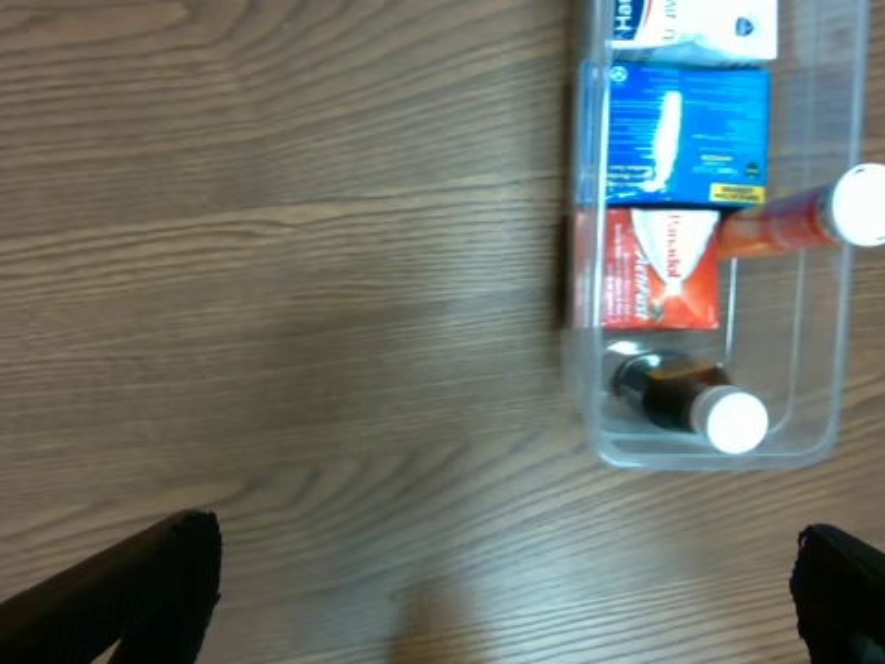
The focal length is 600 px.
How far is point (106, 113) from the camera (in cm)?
34.5
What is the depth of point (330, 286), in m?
0.368
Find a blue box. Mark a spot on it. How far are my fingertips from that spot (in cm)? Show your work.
Where the fingertips would meet: pixel (497, 545), depth ≈ 9.5 cm
Blue box: pixel (688, 113), depth ≈ 34.6 cm
Ahead = object depth − fingertip depth = 34.6 − 9.5 = 25.1 cm
Right of the fingertips ≈ 10.8 cm
Down from the fingertips ≈ -16.2 cm
Straight-line distance = √(ahead² + right² + down²) = √(25.1² + 10.8² + (-16.2)²) = 31.8 cm
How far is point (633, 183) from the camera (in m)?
0.348
